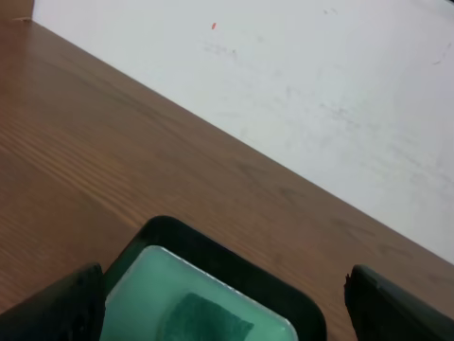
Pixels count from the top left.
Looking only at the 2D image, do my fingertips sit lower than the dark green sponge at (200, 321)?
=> No.
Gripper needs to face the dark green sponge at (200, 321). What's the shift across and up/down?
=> Jog 2.2 cm left and 15.8 cm down.
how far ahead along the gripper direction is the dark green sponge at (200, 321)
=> Looks like 10.7 cm.
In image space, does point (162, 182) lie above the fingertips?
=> Yes.
